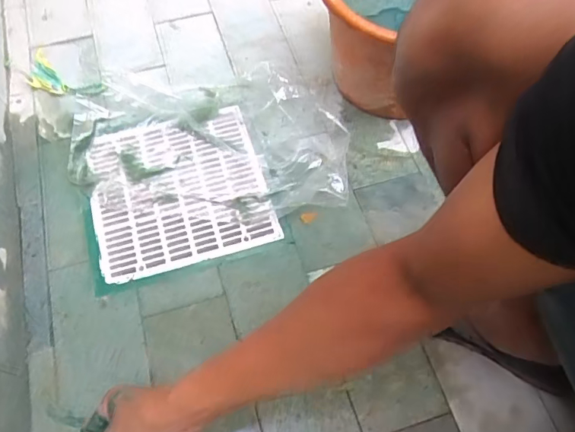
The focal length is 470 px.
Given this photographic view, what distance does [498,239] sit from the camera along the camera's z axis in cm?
25.4

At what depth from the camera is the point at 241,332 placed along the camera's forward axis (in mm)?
557

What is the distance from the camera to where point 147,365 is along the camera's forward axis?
1.769 ft

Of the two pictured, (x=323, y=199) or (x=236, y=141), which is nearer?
(x=323, y=199)

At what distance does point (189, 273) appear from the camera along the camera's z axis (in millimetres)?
590

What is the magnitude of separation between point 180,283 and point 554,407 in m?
0.449

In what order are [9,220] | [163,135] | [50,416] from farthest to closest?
[163,135], [9,220], [50,416]

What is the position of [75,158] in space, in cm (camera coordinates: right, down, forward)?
(-29.6, -8.0, 66.0)

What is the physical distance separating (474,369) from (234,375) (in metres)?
0.302

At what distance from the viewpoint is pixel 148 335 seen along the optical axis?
0.551 meters

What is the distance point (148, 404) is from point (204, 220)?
0.878 ft

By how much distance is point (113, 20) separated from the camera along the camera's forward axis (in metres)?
0.785

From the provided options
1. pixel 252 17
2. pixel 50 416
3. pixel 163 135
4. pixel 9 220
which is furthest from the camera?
pixel 252 17

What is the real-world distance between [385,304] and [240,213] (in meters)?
0.313

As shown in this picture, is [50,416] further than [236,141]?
No

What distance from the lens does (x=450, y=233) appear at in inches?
11.39

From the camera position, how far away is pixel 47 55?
2.415 feet

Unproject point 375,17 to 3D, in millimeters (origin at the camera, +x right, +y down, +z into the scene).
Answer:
(112, -254, 603)

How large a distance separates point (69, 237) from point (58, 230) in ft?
0.069

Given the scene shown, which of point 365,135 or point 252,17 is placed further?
point 252,17

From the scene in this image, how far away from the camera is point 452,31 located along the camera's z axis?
0.837 feet

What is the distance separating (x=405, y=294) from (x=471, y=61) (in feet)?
0.550

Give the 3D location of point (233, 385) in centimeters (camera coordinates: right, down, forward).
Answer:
(-4.5, 14.0, 39.0)
